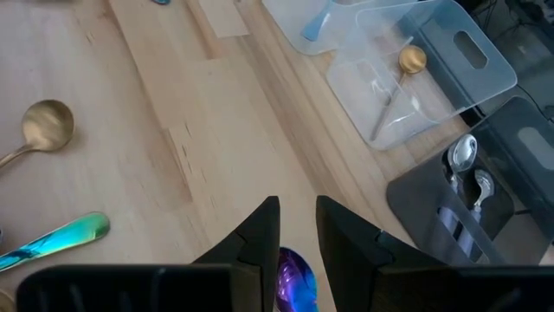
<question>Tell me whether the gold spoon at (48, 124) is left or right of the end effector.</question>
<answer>Left, judging by the image.</answer>
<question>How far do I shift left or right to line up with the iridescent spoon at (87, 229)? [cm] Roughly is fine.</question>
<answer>14 centimetres left to line up with the iridescent spoon at (87, 229).</answer>
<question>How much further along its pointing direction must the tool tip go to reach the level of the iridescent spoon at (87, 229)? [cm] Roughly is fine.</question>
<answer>7 centimetres ahead.</answer>
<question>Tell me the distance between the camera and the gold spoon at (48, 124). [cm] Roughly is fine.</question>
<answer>Maybe 21 centimetres.</answer>
